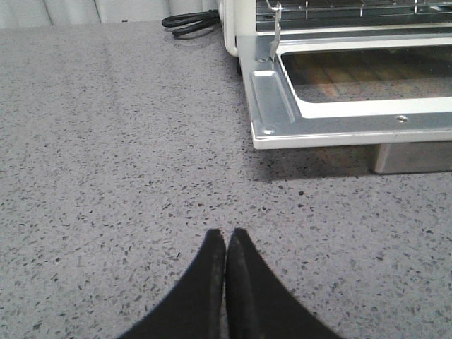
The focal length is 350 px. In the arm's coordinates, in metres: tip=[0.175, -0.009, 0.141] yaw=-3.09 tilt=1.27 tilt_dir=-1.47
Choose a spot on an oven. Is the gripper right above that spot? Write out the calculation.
Oven: pixel (346, 72)
Going straight down, the gripper lands at: (239, 322)
Error right in the picture ≈ 0.108 m
Error up in the picture ≈ 0.237 m
Picture right, in the arm's axes = (cos(yaw), sin(yaw)) = (cos(-3.09), sin(-3.09)) = (-0.999, -0.052)
Picture up, in the arm's axes = (-sin(yaw), cos(yaw)) = (0.052, -0.999)
Move = error right × picture right + error up × picture up = 0.108 × (-0.999, -0.052) + 0.237 × (0.052, -0.999) = (-0.096, -0.242) m
New position = tip + move = (0.175, -0.009) + (-0.096, -0.242) = (0.079, -0.251) m
Length of the move = √((-0.096)² + (-0.242)²) = 0.260 m
Lined up (within 0.02 m)? 0.260 ≥ 0.02, so no
